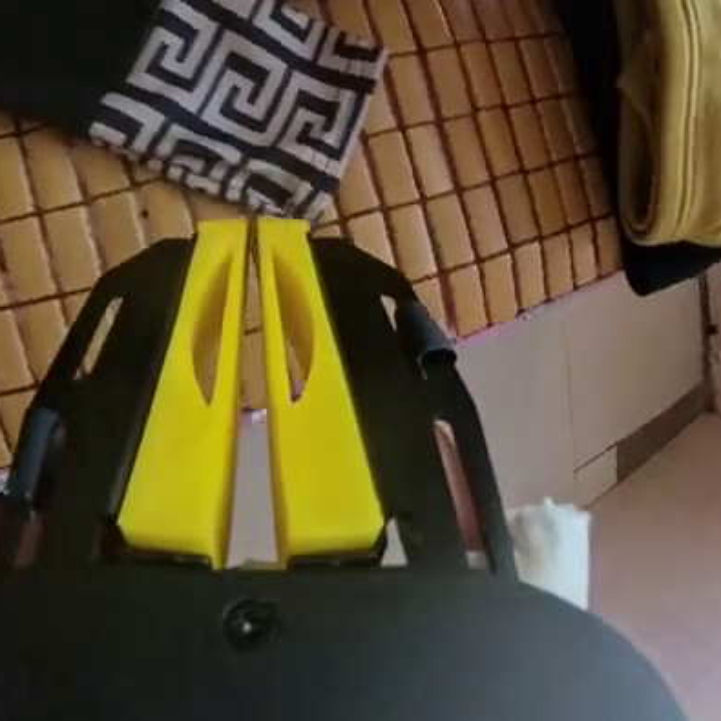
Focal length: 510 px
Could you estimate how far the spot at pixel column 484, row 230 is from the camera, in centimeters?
29.1 cm
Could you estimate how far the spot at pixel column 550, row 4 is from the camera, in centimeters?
28.1 cm
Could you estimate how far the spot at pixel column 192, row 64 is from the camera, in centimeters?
20.3 cm
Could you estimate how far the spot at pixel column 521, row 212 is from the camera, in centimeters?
29.9 cm
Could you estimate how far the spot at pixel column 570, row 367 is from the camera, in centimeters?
121.0 cm
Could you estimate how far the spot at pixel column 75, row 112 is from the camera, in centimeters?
18.7 cm
